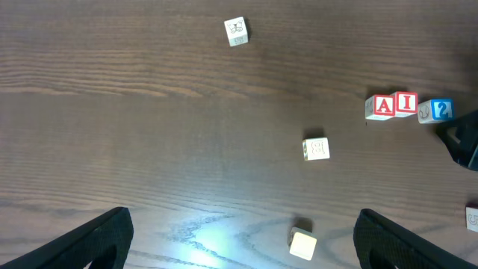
How far forward until the jaws are level with the pale block at pixel (316, 145)?
Answer: roughly 229 mm
How much farther forward along the gripper's pointing direction is the plain block at pixel (302, 241) than the fingertips?
Answer: roughly 160 mm
side-to-side offset of the plain block at pixel (302, 241) from fingertips
Answer: right: 85 mm
which way to nudge the arm for the pale block at pixel (316, 145), left or right
Answer: right
In the wrist camera, up or down from the end effector centerline, how far is the plain block at pixel (302, 241)?
Answer: down: 202 mm
